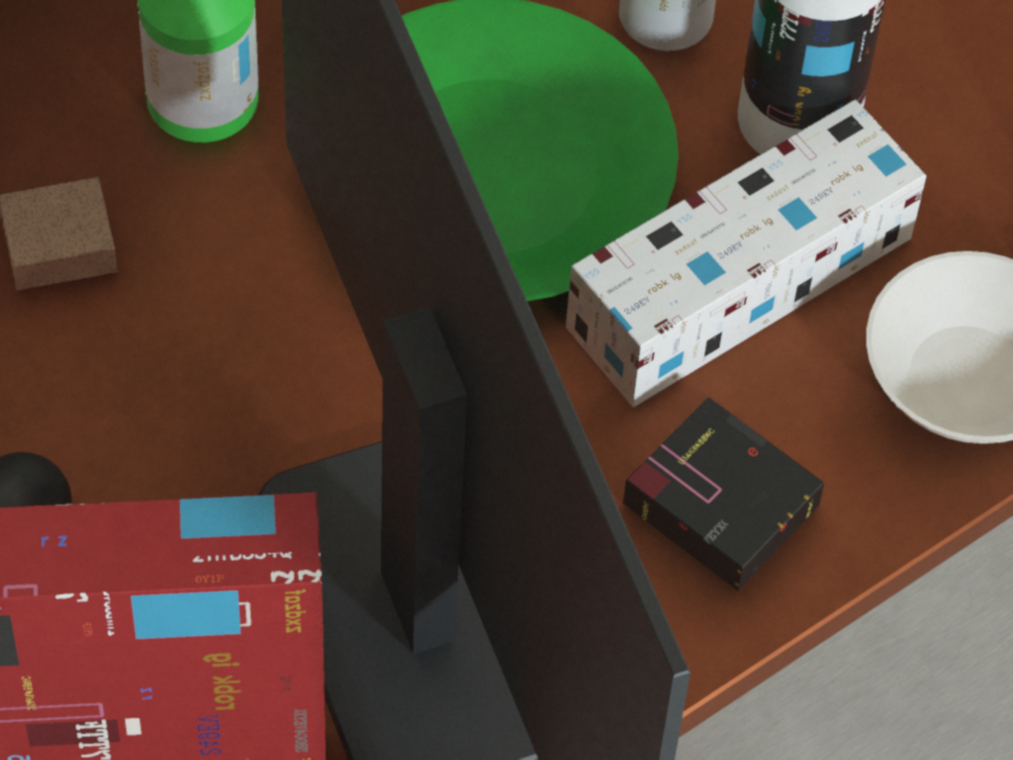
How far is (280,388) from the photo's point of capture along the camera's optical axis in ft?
6.799

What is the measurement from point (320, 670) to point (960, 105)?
644mm

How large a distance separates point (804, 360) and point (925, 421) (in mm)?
98

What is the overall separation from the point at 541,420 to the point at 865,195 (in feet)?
1.705

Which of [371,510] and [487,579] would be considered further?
[371,510]

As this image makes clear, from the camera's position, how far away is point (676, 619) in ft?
6.569

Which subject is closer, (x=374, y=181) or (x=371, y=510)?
(x=374, y=181)

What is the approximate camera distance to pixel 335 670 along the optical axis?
1.967 m

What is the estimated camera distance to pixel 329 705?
1.957 metres

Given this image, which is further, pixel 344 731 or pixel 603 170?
pixel 603 170

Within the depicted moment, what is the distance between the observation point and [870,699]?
3.016m

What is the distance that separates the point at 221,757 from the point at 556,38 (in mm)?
558

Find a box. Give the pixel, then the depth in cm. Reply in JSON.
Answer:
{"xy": [57, 234], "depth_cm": 209.1}

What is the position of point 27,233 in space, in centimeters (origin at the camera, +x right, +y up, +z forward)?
(-28.5, 8.7, 209.0)

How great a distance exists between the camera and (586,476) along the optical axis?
155.8 cm

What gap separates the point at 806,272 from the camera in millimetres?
2082

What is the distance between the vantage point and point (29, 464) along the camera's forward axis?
1977 mm

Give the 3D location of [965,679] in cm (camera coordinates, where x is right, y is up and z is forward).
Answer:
(39.5, -25.8, 302.9)
